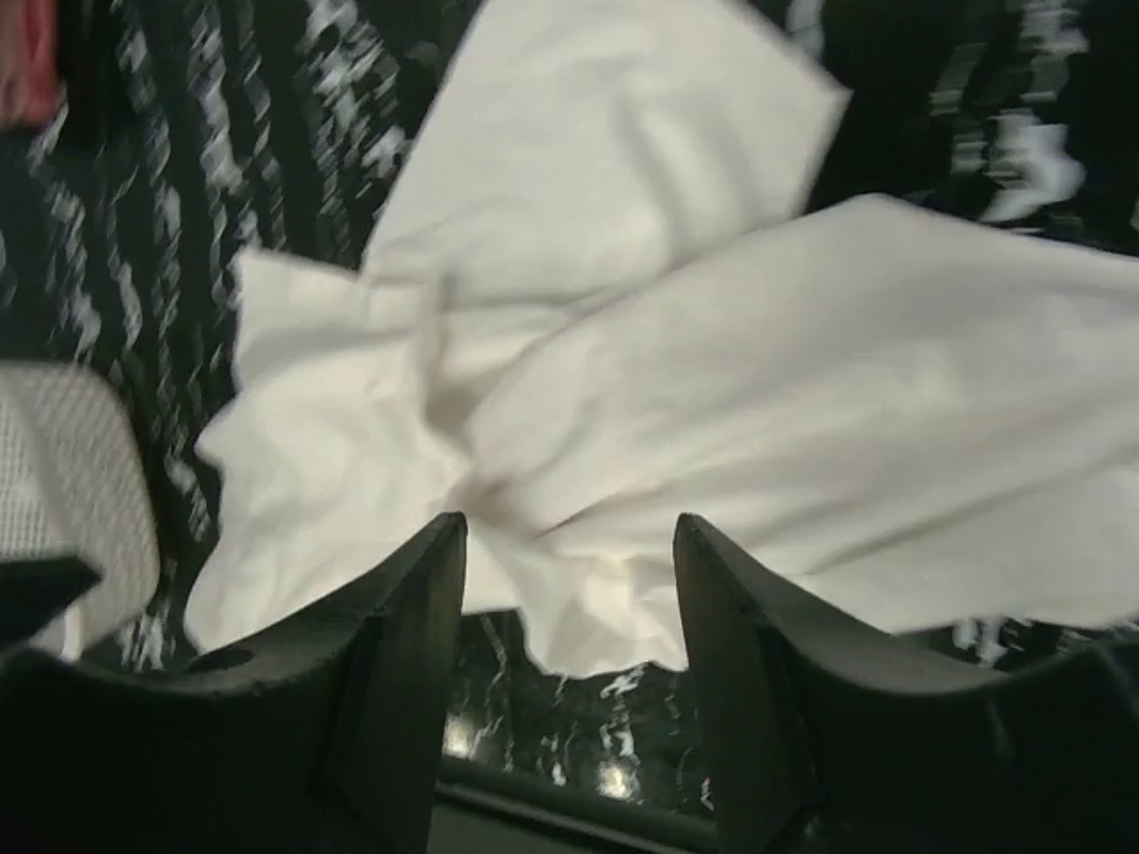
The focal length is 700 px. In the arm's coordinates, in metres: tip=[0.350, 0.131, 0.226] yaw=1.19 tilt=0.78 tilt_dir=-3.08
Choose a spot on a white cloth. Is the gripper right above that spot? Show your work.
White cloth: at (887, 390)
Spot straight below the gripper: (726, 413)
Error right in the image ≈ 0.065 m
Error up in the image ≈ 0.011 m
Image right, in the arm's axes = (cos(yaw), sin(yaw)) = (cos(1.19), sin(1.19)) = (0.372, 0.928)
Image up, in the arm's axes = (-sin(yaw), cos(yaw)) = (-0.928, 0.372)
Move = error right × image right + error up × image up = 0.065 × (0.372, 0.928) + 0.011 × (-0.928, 0.372) = (0.014, 0.064) m
Target = tip + move = (0.350, 0.131) + (0.014, 0.064) = (0.364, 0.195) m
Length of the move = √(0.014² + 0.064²) = 0.066 m
Lined up (within 0.02 m)? 0.066 ≥ 0.02, so no
